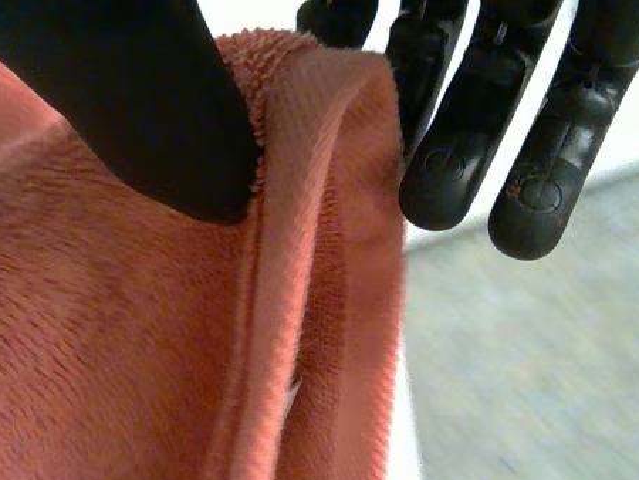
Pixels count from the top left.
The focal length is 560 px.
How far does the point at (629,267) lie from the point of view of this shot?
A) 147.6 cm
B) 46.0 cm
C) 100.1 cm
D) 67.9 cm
D
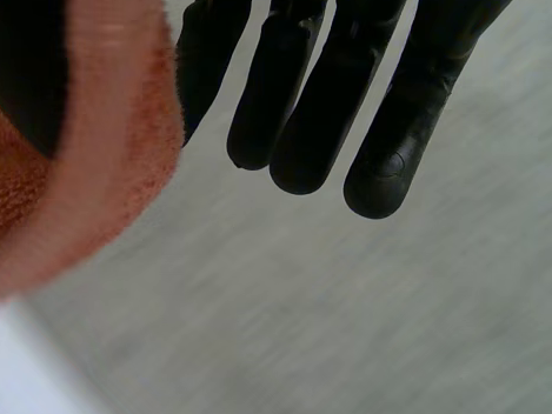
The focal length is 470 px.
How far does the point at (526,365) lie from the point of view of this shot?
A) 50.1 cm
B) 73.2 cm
A
